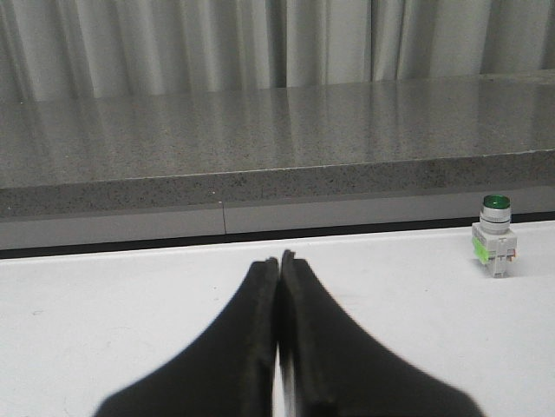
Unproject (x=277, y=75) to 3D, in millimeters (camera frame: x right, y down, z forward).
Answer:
(-1, -294, 1098)

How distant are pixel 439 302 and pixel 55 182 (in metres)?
0.453

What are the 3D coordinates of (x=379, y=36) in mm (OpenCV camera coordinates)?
(249, -377, 1054)

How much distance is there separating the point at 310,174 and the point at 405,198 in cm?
12.4

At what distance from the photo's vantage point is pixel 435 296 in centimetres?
42.0

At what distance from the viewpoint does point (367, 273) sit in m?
0.464

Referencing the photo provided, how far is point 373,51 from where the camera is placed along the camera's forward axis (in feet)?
3.533

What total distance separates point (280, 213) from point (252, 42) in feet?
2.175

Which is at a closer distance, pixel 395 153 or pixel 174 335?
pixel 174 335

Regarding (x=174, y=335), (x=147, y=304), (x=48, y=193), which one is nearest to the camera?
(x=174, y=335)

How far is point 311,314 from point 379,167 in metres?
0.440

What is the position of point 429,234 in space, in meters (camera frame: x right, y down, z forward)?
(0.189, 0.057, 0.533)

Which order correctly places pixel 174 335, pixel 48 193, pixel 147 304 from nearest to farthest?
pixel 174 335
pixel 147 304
pixel 48 193

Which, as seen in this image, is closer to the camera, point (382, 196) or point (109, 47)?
point (382, 196)

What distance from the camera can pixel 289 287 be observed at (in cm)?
10.3

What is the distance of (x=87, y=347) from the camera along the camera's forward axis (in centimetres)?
38.8

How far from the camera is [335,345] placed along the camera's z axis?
75 mm

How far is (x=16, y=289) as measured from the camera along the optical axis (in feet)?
1.579

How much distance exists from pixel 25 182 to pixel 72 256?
108 mm

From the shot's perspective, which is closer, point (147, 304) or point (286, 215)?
point (147, 304)

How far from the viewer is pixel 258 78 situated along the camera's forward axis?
3.588ft

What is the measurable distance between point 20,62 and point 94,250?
785 millimetres

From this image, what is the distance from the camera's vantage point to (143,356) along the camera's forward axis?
0.372m
